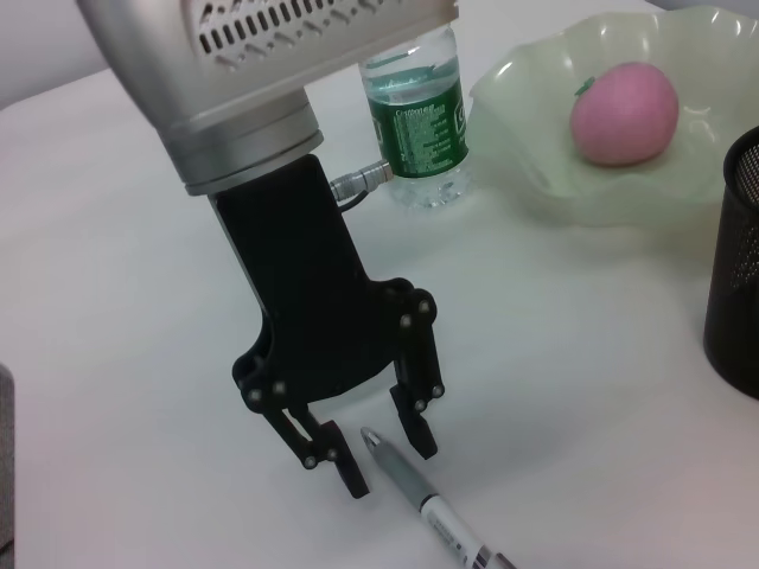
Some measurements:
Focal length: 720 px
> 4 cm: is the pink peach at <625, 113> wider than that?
yes
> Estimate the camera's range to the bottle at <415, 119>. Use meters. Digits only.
0.434
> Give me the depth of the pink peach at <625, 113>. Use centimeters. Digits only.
43.8
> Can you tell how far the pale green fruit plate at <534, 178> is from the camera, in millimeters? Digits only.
417
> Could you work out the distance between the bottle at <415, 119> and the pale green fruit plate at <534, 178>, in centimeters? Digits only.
8.0
